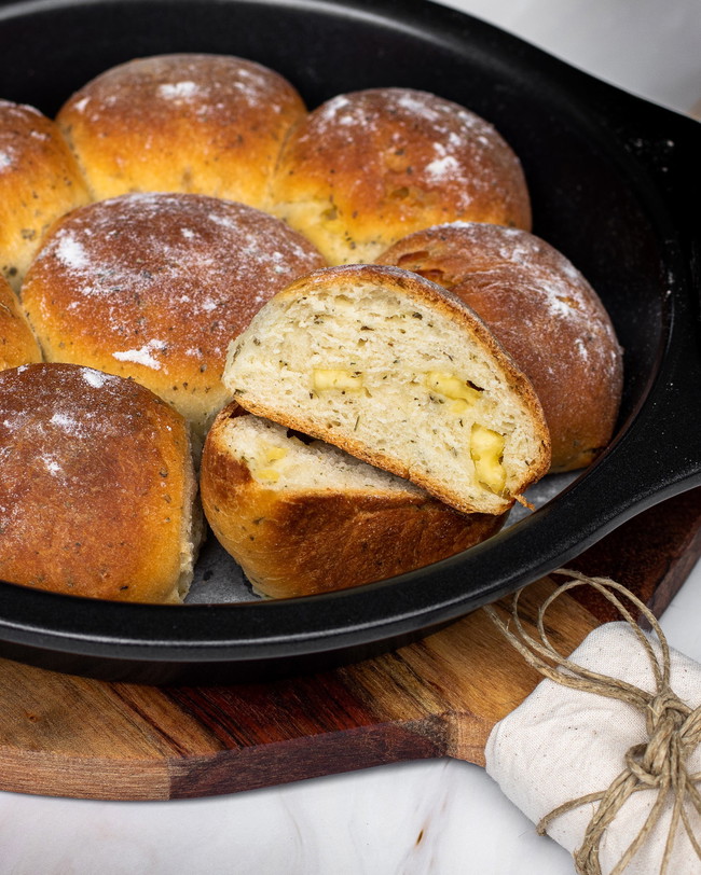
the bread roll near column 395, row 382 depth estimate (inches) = 15.1
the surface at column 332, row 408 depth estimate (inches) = 15.2
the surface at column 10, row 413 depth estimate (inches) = 15.3
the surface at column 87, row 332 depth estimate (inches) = 16.6
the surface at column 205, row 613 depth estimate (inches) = 13.5
